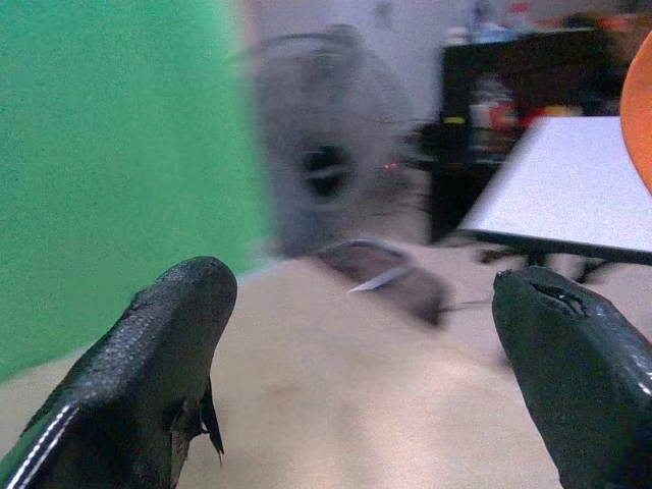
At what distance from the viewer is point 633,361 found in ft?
0.197

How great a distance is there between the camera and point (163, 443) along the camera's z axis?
6.6cm

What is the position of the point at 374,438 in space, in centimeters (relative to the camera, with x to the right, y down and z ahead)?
(2.6, 11.0, 23.8)

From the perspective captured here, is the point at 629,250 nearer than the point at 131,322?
No

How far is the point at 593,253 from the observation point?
436mm

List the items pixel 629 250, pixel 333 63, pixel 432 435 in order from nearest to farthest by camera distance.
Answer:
pixel 432 435 < pixel 629 250 < pixel 333 63

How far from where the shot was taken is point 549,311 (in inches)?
3.02

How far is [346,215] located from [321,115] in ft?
0.700

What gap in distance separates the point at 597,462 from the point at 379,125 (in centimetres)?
87.0

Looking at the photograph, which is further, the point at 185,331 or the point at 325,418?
the point at 325,418

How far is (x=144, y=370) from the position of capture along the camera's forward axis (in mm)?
60

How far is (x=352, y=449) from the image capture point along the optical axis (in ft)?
0.767

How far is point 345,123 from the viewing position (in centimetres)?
83.3

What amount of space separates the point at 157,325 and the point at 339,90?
0.823 m

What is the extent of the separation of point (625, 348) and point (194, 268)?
0.247 feet

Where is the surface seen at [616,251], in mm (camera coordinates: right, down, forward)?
(297, 5, 424)

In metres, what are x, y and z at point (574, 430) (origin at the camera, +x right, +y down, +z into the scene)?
(0.042, 0.031, 0.070)

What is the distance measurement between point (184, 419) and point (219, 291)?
27 mm

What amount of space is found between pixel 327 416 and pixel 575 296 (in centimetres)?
21.2

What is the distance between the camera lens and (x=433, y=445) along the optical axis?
227 millimetres

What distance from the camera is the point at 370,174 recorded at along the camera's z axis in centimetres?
88.5

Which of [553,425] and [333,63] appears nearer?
[553,425]

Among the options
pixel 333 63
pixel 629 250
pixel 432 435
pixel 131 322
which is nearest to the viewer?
pixel 131 322
